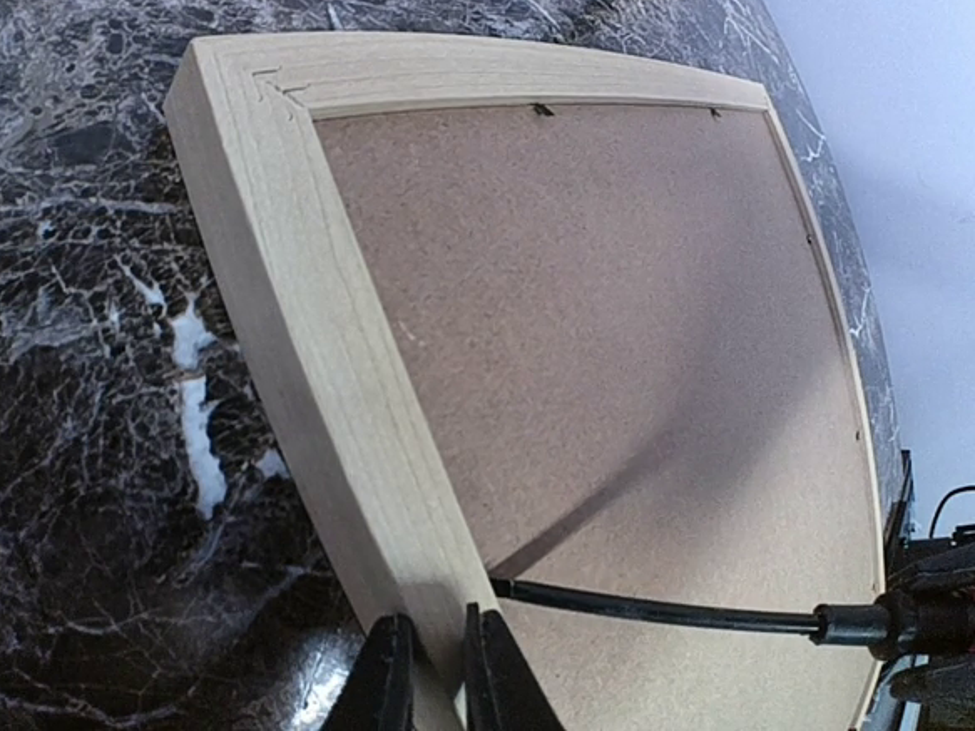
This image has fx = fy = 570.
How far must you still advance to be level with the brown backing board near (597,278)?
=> Roughly 79 mm.
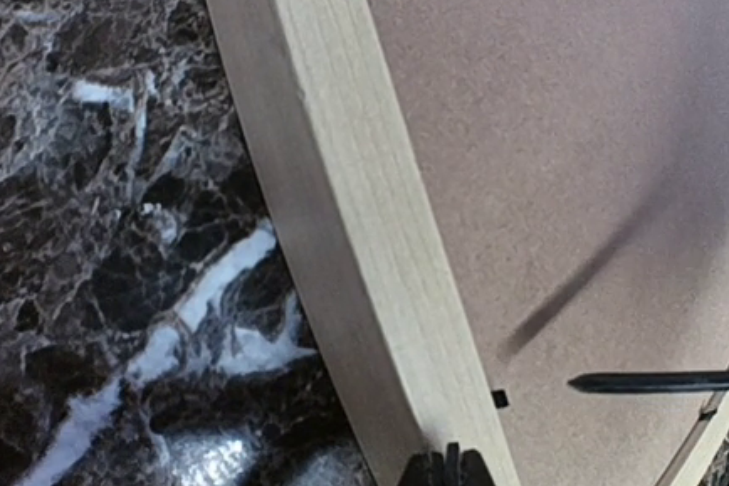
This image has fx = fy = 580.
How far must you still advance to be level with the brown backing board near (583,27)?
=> Roughly 104 mm.
